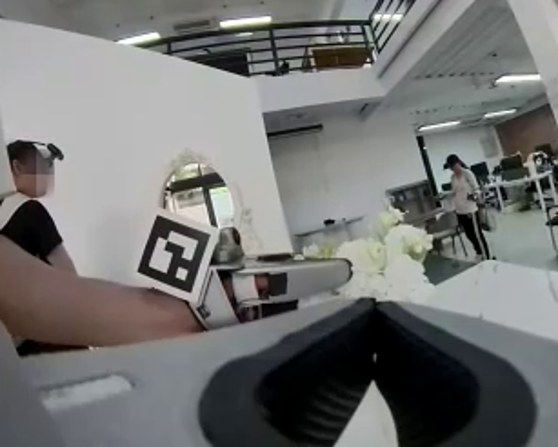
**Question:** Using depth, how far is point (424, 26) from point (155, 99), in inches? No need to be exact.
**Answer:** Close to 99in.

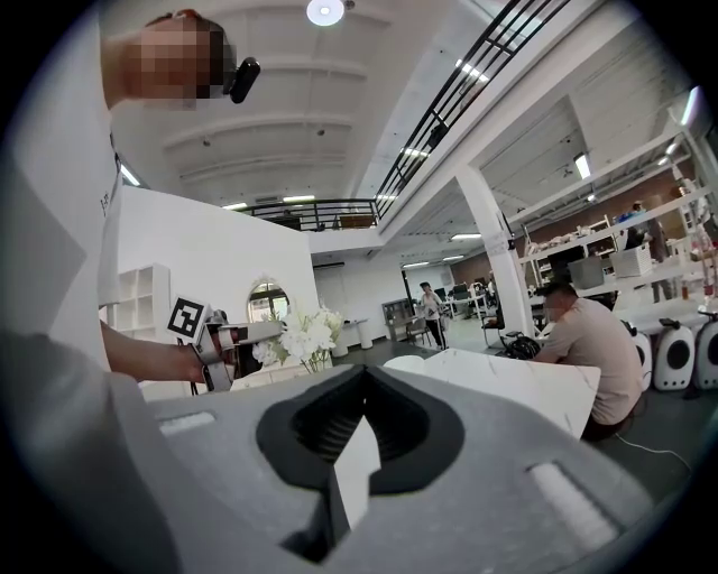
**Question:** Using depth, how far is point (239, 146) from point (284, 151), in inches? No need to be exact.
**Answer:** Close to 56in.

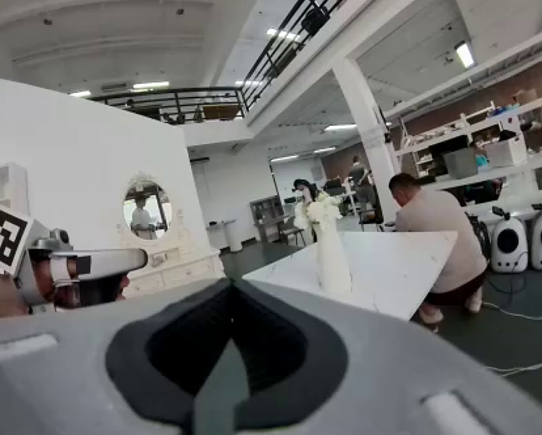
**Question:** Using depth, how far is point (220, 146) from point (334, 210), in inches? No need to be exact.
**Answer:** Close to 145in.

